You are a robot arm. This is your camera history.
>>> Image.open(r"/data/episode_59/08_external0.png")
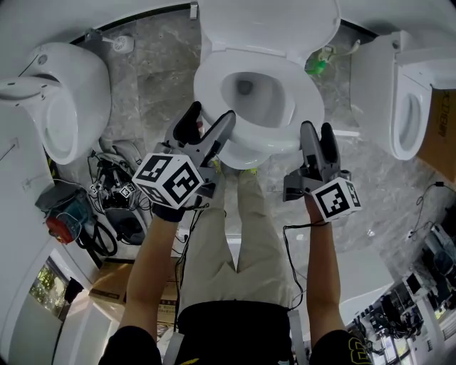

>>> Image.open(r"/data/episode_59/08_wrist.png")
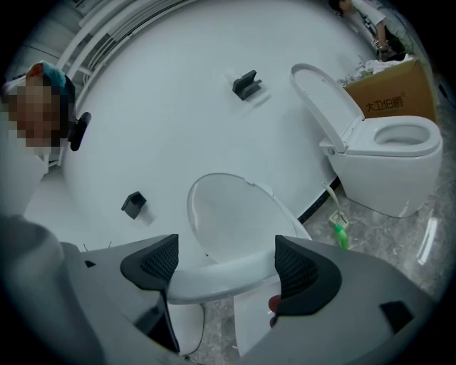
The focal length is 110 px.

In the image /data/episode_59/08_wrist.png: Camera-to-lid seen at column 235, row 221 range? 14.6 in
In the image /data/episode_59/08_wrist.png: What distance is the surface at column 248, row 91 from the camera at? 21.0 in
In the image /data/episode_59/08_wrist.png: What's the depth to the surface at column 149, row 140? 23.6 in
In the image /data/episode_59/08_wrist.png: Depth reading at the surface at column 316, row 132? 23.9 in
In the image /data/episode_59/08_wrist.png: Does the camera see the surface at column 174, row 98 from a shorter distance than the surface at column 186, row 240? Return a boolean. true
